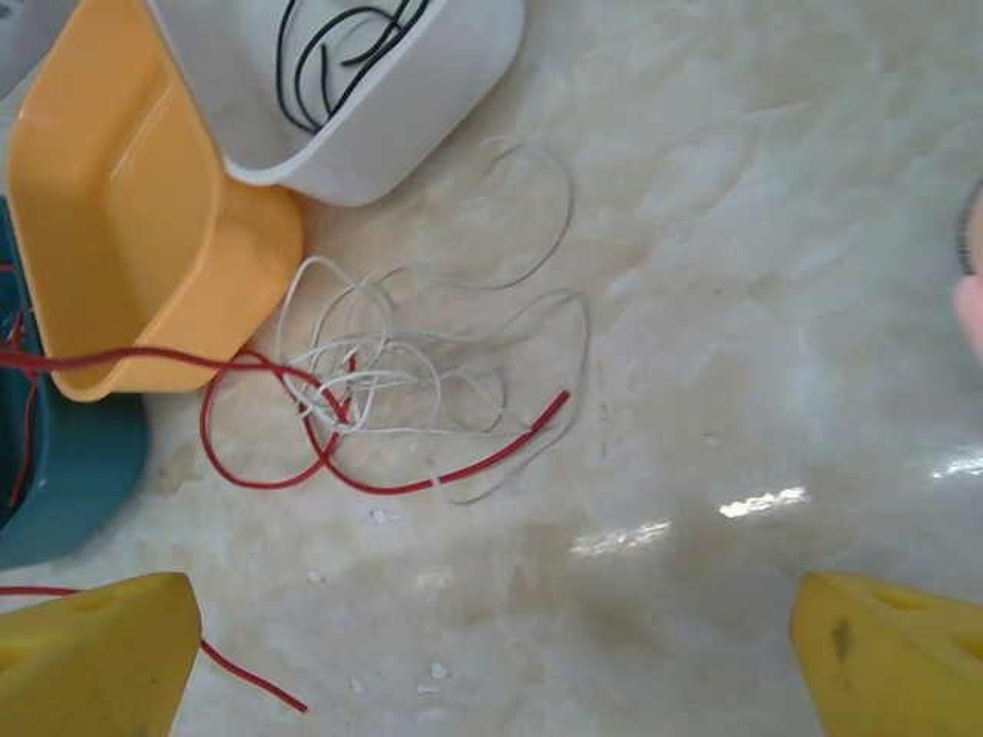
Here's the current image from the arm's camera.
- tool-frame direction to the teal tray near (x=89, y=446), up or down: down
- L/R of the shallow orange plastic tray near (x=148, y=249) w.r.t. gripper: left
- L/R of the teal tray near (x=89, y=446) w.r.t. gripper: left
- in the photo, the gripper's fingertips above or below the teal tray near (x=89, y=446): below
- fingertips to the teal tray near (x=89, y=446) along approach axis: 22.0 cm
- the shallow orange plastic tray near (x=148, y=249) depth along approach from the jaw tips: 33.6 cm
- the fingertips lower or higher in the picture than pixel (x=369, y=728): higher
